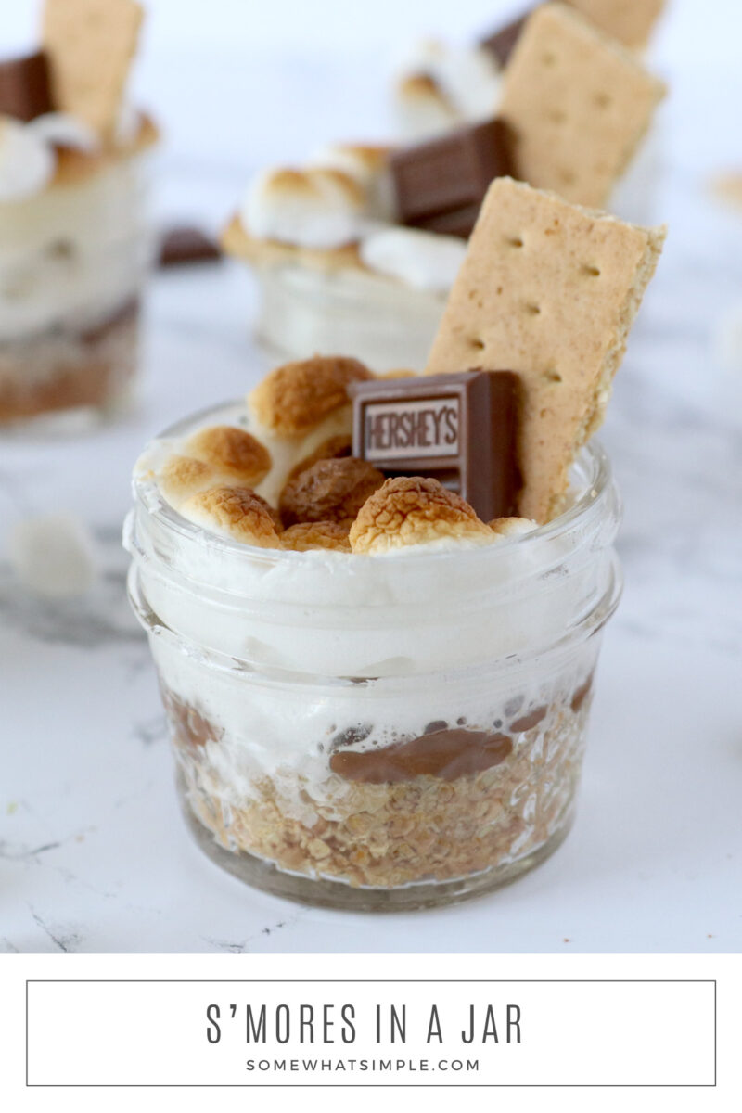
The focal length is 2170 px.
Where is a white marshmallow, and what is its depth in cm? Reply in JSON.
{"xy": [414, 257], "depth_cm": 44.9}
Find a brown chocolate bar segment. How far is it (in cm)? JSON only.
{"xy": [445, 434], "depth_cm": 32.1}
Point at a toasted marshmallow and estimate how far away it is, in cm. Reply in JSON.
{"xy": [416, 518], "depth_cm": 29.8}
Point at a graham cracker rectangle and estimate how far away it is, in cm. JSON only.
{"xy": [546, 322], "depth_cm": 32.0}
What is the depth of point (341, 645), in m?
0.297
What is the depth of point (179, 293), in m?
0.602
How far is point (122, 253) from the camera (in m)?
0.495
